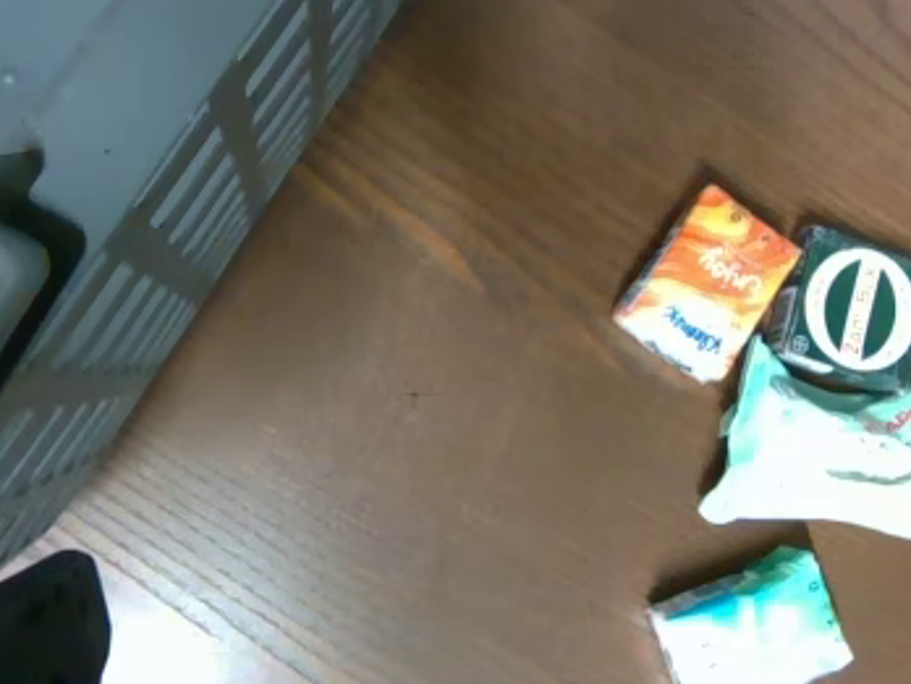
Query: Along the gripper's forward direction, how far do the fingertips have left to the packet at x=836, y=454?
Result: Still 9.0 inches.
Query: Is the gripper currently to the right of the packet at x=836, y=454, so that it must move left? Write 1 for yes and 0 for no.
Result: 0
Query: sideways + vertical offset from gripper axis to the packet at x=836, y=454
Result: The gripper should go 5.5 inches right and 5.8 inches down.
